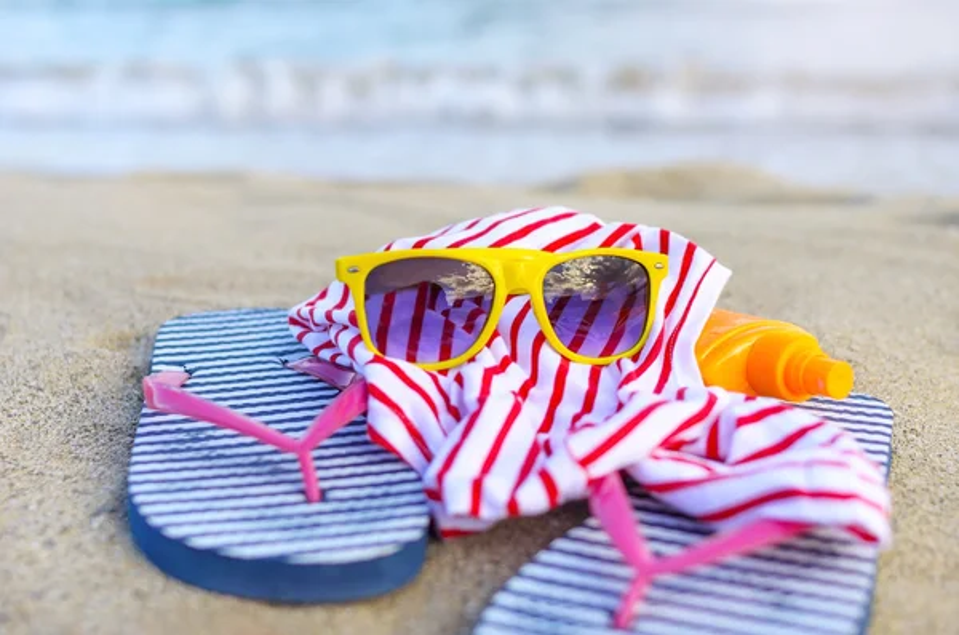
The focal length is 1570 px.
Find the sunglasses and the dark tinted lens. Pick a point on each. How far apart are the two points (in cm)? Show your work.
Sunglasses: at (480, 290), depth ≈ 69.5 cm
Dark tinted lens: at (427, 307), depth ≈ 70.2 cm
Difference across the image ≈ 2.5 cm
Depth difference = 70.2 − 69.5 = 0.7 cm
Straight-line distance = √(difference across the image² + depth difference²) = √(2.5² + 0.7²) = 2.6 cm
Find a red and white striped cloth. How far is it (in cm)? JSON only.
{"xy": [596, 410], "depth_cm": 66.2}
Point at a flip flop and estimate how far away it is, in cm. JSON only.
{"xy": [266, 472], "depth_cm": 63.0}
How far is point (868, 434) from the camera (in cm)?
66.6
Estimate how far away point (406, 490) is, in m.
0.616
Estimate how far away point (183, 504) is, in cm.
60.9
